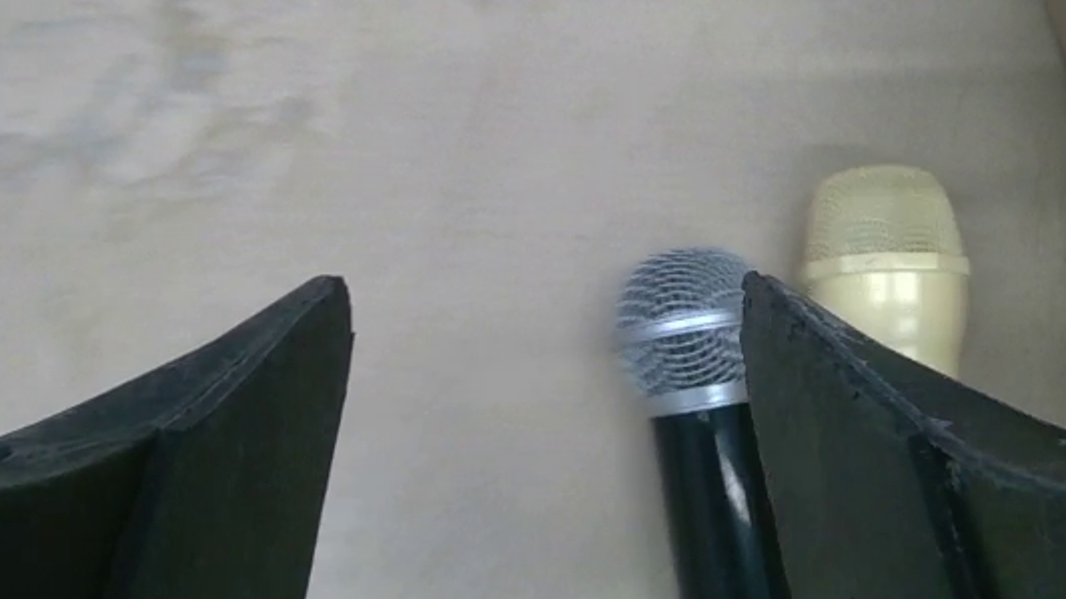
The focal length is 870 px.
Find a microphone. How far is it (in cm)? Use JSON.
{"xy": [886, 277], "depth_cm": 24.6}
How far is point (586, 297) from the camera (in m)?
0.29
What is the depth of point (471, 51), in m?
0.33
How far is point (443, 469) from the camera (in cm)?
27.8
